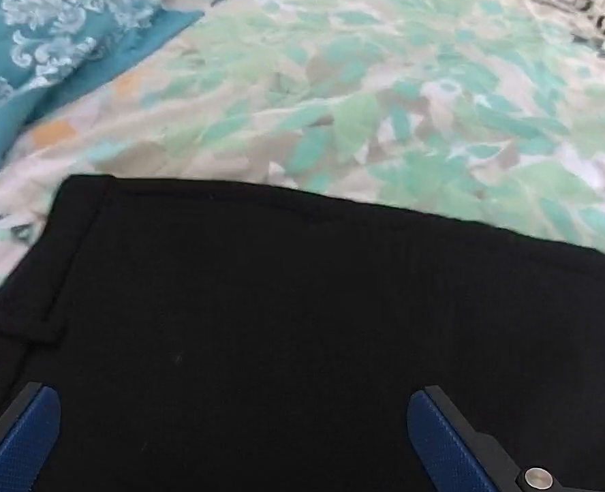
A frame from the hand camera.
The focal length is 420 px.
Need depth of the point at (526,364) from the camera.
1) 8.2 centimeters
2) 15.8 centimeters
2) 15.8 centimeters
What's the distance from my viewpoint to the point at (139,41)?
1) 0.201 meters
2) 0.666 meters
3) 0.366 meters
3) 0.366 meters
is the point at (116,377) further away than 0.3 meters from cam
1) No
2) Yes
1) No
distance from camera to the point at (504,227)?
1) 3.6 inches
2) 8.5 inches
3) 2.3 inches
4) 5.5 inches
2) 8.5 inches
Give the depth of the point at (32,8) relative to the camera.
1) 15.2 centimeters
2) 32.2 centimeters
2) 32.2 centimeters
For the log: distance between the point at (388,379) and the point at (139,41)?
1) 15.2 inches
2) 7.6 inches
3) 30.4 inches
1) 15.2 inches
